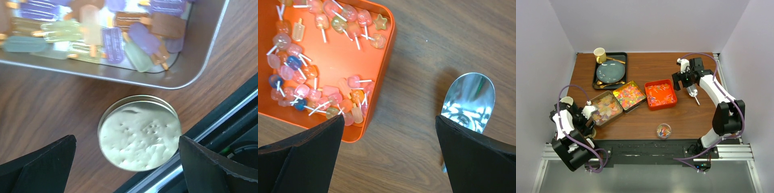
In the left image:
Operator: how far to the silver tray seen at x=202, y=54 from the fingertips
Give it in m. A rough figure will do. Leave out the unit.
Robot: 0.09
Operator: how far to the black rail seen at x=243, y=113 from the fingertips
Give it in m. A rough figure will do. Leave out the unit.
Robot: 0.13
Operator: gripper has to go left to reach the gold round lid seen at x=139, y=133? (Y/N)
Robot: N
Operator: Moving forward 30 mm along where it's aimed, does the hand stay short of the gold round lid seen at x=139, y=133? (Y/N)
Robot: N
